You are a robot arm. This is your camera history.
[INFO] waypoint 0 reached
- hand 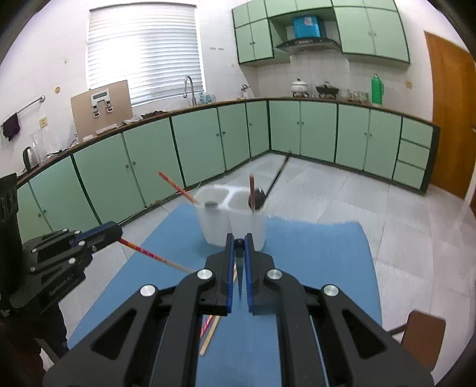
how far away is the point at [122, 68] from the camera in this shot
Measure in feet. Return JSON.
{"estimate_ft": 4.1}
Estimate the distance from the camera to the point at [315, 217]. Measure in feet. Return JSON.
{"estimate_ft": 4.1}
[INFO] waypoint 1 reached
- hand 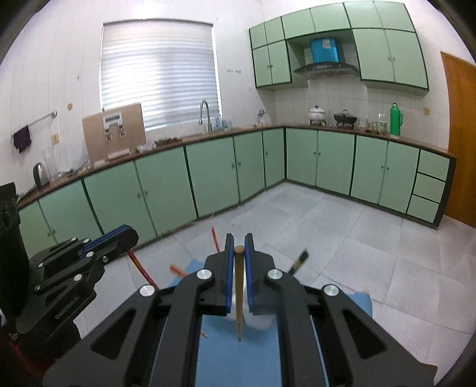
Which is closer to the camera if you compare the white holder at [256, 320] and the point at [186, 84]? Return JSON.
{"estimate": "white holder at [256, 320]"}
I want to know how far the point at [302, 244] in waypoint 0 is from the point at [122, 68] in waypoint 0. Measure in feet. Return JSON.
{"estimate_ft": 7.0}
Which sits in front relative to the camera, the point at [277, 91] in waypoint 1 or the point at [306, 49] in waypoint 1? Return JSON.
{"estimate": "point at [306, 49] in waypoint 1"}
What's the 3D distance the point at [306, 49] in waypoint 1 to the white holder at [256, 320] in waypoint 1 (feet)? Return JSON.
{"estimate_ft": 9.7}
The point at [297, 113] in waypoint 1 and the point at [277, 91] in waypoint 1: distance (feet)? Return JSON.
{"estimate_ft": 1.7}
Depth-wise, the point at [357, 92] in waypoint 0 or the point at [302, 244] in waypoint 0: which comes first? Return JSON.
{"estimate": "point at [302, 244] in waypoint 0"}
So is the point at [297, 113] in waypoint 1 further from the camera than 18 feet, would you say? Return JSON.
{"estimate": false}
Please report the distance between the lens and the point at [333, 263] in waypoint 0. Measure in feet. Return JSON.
{"estimate_ft": 1.1}
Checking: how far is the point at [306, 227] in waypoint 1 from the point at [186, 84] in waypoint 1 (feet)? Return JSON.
{"estimate_ft": 6.4}
